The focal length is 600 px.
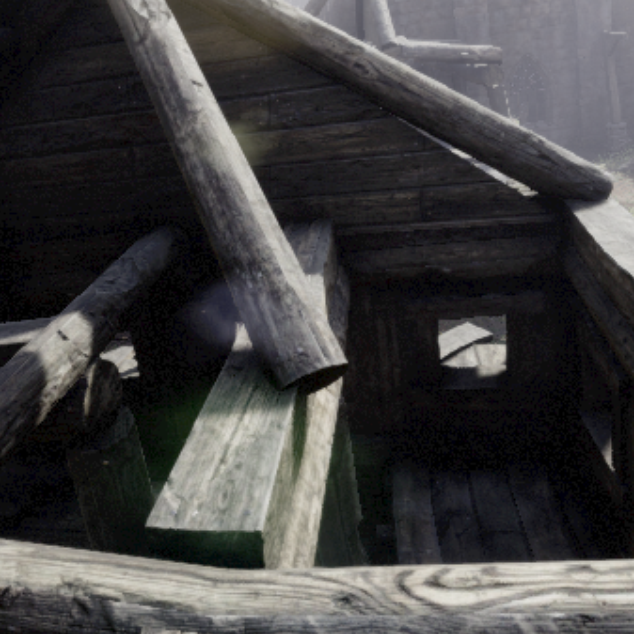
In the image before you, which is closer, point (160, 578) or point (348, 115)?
point (160, 578)

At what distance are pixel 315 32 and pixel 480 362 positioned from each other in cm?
586

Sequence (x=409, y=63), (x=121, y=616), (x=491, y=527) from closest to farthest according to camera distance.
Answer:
1. (x=121, y=616)
2. (x=491, y=527)
3. (x=409, y=63)

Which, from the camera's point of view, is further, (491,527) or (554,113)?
(554,113)

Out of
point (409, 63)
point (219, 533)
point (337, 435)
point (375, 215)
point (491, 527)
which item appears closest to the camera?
point (219, 533)

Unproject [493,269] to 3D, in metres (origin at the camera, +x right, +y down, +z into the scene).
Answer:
(1.71, -0.50, 6.25)

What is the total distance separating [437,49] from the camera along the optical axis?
14826 millimetres

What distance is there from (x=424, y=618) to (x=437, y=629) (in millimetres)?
44

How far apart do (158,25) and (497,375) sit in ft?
17.1

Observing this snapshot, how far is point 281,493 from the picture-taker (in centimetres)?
286

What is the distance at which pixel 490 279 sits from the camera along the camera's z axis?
6.42 meters

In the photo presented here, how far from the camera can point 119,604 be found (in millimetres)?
2196

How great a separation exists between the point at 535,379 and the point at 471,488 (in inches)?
54.6

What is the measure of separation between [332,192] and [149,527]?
13.4ft

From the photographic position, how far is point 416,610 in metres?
2.08

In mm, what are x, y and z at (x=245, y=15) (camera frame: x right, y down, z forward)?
(-644, -2769, 5158)

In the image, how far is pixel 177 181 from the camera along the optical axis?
609 cm

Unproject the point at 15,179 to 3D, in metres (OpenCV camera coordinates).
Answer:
(-3.40, -1.53, 6.27)

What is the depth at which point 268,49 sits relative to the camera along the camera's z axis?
17.8ft

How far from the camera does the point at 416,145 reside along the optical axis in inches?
225

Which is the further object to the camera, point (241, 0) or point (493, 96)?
point (493, 96)

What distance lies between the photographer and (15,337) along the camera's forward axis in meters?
4.13

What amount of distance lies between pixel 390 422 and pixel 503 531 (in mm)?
1566
